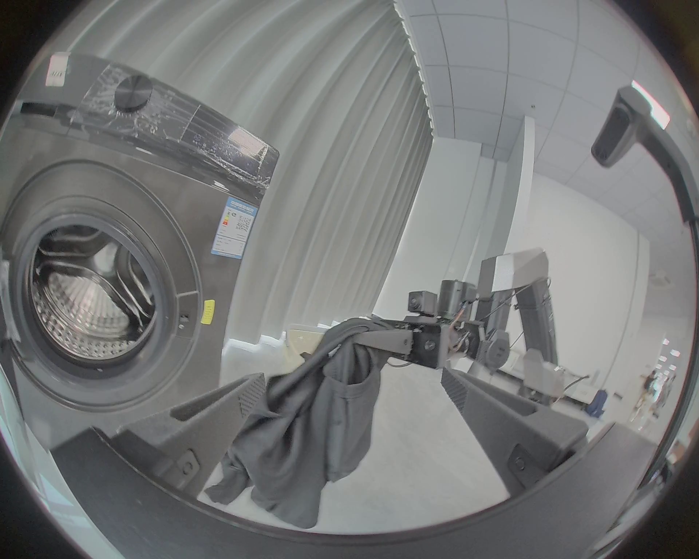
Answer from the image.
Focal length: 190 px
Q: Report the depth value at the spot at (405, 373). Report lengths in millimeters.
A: It's 1374 mm away.
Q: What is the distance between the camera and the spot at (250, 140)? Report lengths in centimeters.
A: I'd say 27.6 cm.
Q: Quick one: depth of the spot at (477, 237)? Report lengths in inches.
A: About 86.9 in from the camera.
